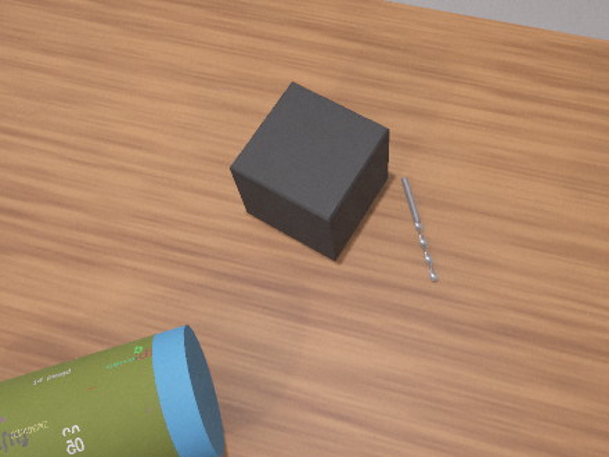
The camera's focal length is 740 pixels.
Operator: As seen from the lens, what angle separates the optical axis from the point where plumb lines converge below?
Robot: 23°.
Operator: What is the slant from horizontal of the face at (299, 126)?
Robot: 0°.
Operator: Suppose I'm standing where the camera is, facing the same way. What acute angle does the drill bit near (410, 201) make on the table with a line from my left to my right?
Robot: 78°.
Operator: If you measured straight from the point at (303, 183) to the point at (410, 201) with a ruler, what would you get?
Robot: 80 mm.
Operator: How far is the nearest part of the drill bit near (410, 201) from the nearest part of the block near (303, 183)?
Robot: 8 mm.
